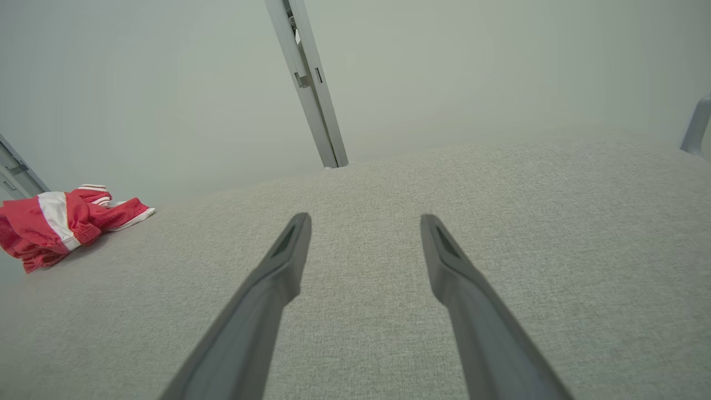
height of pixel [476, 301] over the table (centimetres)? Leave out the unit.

13.2

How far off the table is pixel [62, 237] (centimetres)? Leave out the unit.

3.3

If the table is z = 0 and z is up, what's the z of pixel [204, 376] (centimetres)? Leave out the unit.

14.9

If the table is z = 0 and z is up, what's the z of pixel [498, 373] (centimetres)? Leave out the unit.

13.2

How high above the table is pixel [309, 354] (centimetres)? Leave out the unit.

0.0

